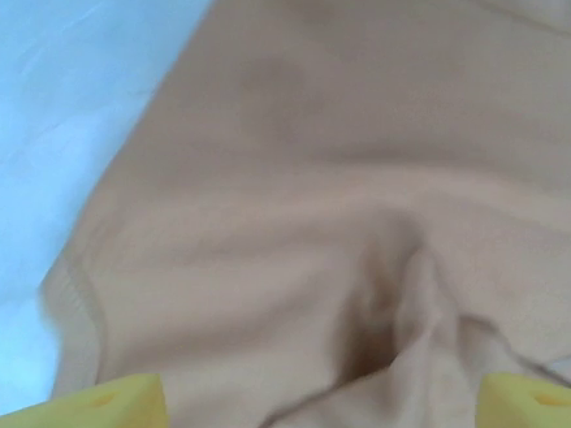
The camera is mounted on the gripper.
Point x=160, y=38 — depth?
15.2 centimeters
Would you say point x=327, y=414 sits under 40 centimeters away from the camera?
yes
Compute the depth of point x=130, y=307 in camera coordinates.
16.6 centimeters
How far into the scene is point x=252, y=14, counting from the camera?
14.8 centimeters
Has point x=256, y=126 got more than 10 centimeters of space between it and the camera?
yes
What is the direct line distance between point x=194, y=387 and point x=256, y=126?
8.6 centimeters
